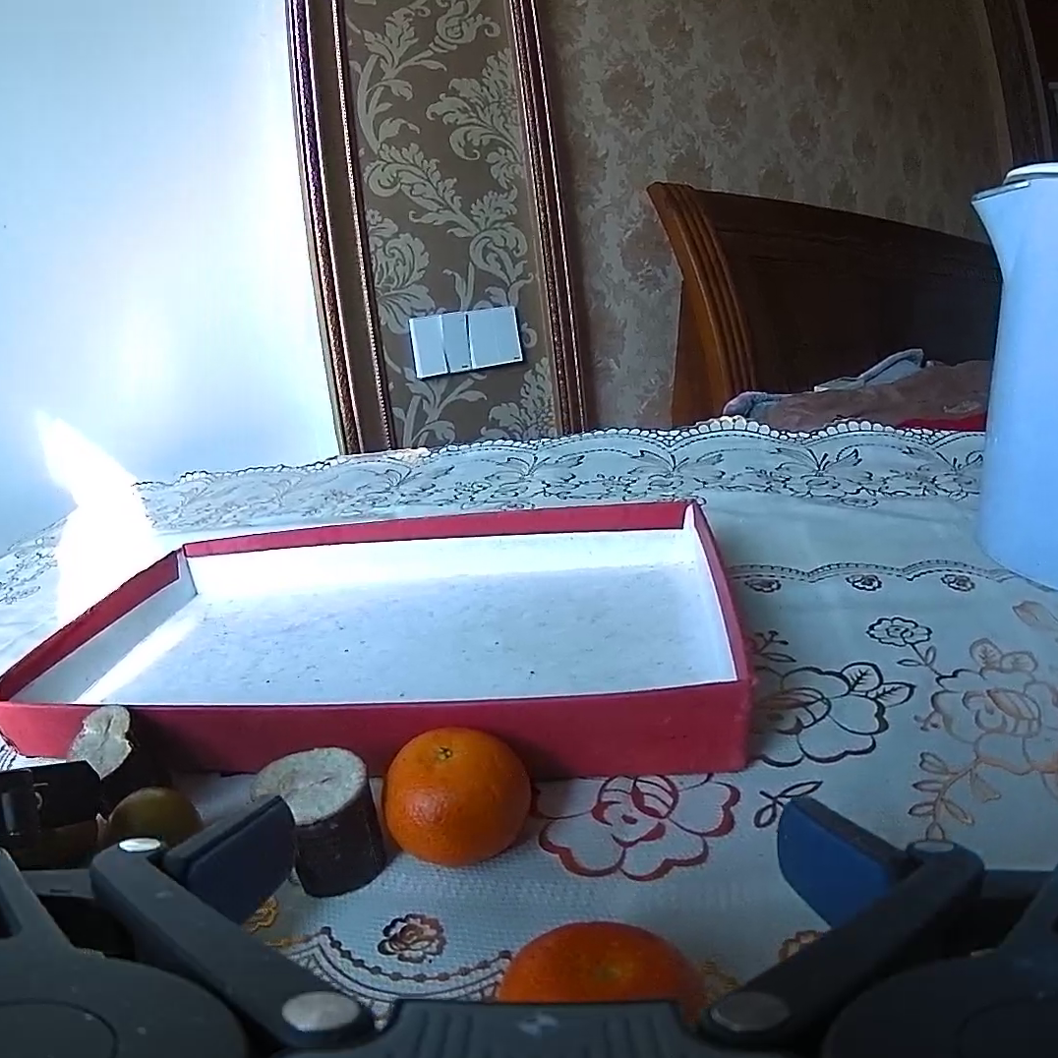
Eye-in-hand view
<question>Is the orange located at <456, 792> broader than 7 cm?
a. No b. Yes</question>
<answer>a</answer>
<question>in terms of distance from the camera, is the orange located at <456, 792> farther or closer than the tray located at <576, 632>?
a. farther b. closer</question>
<answer>b</answer>
<question>On the screen, which way vertically is the tray located at <576, 632> from the orange located at <456, 792>? Up or down?
a. down b. up</question>
<answer>b</answer>
